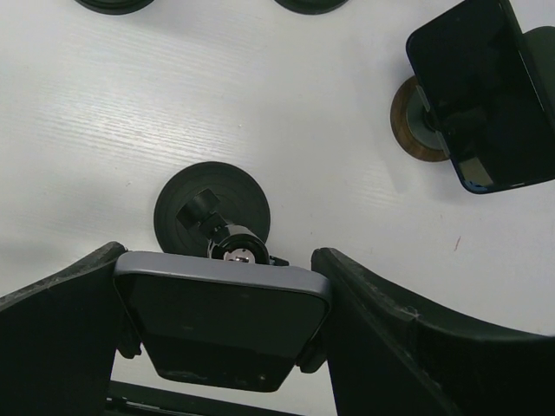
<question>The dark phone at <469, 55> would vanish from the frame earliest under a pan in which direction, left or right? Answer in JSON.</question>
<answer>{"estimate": "left"}</answer>
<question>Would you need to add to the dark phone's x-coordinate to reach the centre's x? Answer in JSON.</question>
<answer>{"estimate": "no"}</answer>
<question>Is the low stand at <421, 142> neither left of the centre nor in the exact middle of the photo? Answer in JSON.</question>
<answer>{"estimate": "yes"}</answer>
